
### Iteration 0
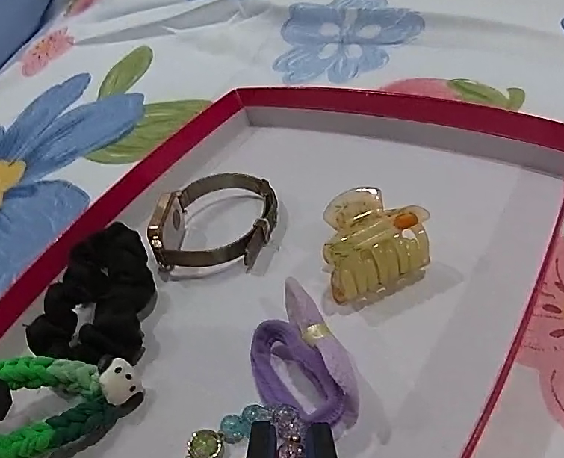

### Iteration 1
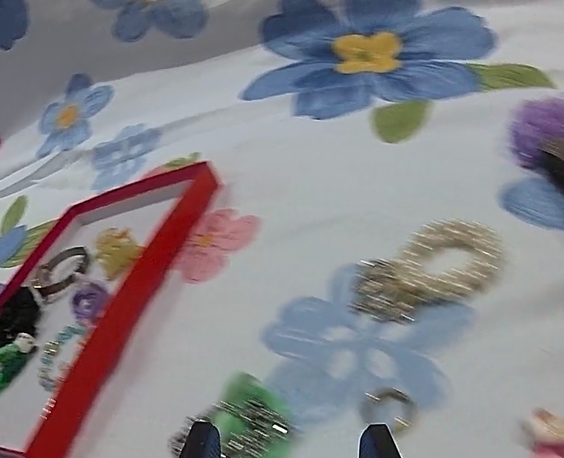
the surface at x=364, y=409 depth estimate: 20cm
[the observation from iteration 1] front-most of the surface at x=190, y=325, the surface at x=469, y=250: the surface at x=469, y=250

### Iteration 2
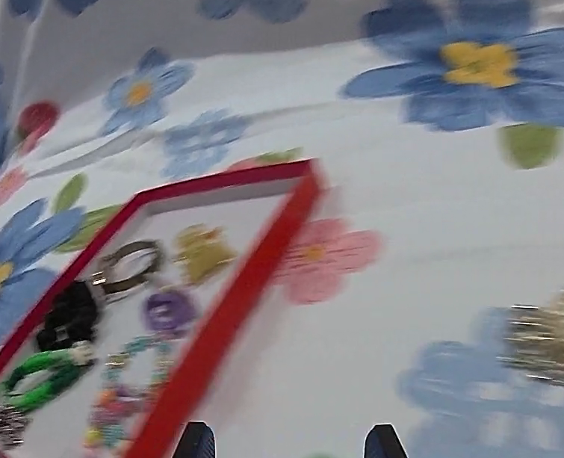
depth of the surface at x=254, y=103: 51cm
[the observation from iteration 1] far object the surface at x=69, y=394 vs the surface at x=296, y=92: the surface at x=296, y=92

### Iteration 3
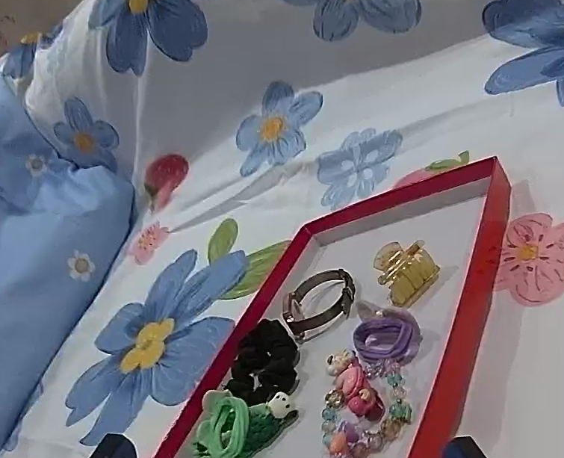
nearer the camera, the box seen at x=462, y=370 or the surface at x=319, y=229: the box seen at x=462, y=370
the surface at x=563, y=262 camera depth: 23cm
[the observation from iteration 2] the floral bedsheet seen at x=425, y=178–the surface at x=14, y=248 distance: 47cm
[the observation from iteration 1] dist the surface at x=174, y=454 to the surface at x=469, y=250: 20cm

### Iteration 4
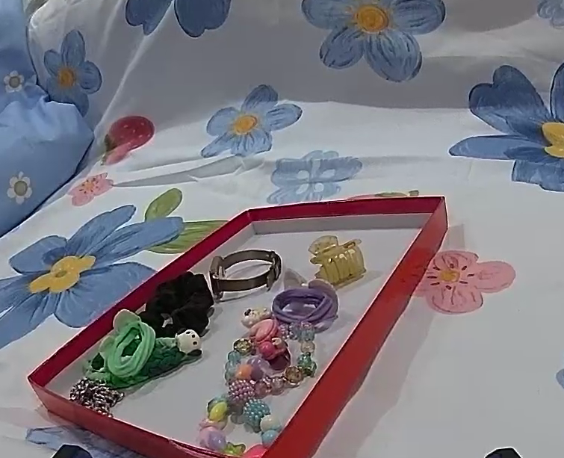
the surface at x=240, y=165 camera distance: 59cm
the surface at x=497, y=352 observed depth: 23cm
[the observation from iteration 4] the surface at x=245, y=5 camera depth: 60cm
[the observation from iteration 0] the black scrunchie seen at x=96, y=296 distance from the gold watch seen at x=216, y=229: 7cm
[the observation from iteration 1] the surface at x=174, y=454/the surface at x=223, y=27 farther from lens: the surface at x=223, y=27
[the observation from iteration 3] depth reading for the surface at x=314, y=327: 34cm
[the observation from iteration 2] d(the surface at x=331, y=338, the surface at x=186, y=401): 8cm
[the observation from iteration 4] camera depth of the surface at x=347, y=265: 33cm
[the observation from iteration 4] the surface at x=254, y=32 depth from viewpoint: 62cm
